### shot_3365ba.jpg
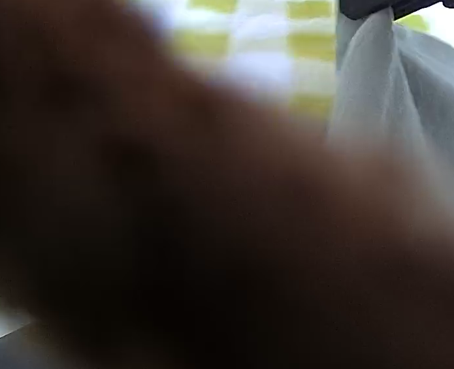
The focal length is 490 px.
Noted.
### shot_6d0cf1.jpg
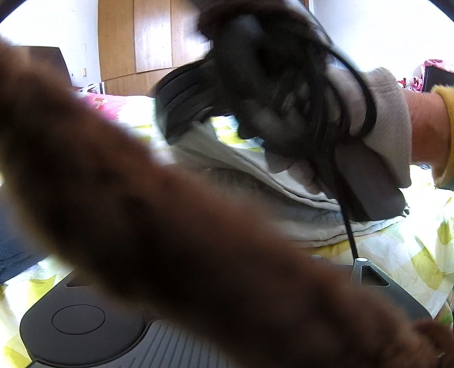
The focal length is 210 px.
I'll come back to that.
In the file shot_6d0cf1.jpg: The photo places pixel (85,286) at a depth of 6.1 centimetres.
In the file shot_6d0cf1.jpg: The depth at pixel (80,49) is 124.0 centimetres.
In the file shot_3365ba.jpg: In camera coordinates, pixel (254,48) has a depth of 42.2 centimetres.
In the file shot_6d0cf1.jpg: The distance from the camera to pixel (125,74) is 187.7 centimetres.
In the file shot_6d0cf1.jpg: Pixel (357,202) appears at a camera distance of 10.8 centimetres.
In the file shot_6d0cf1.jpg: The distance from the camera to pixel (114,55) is 171.2 centimetres.
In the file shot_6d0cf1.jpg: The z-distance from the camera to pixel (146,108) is 92.9 centimetres.
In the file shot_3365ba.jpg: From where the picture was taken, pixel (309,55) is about 41.6 centimetres away.
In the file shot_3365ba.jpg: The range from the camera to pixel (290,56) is 41.5 centimetres.
